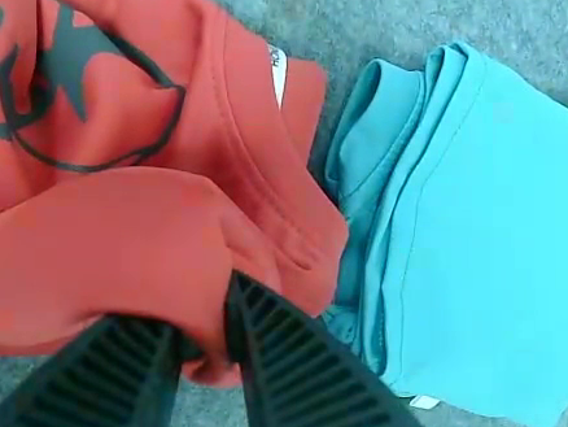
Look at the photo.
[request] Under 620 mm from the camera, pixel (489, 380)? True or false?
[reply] true
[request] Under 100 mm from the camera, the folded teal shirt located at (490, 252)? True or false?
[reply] false
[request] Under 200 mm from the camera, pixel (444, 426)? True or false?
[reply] false
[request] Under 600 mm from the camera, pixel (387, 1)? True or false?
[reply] true
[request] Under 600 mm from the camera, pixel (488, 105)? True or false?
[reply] true
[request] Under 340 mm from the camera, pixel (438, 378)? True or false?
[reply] true
